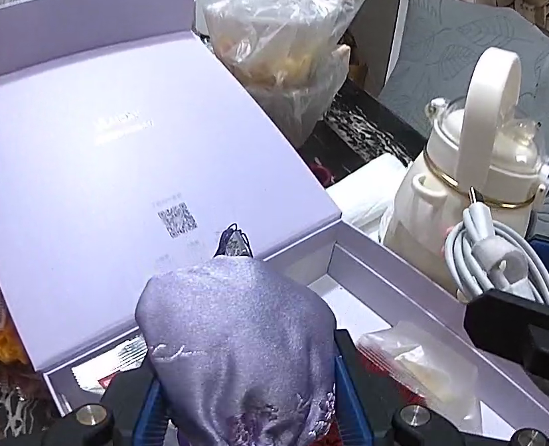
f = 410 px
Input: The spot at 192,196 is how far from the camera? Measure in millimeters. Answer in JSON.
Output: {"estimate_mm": 252}
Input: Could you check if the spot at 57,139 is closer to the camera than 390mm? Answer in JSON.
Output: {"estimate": true}
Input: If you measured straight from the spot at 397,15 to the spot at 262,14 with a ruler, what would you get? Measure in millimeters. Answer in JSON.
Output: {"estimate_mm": 1751}
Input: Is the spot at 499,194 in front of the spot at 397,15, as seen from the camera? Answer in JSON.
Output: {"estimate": true}
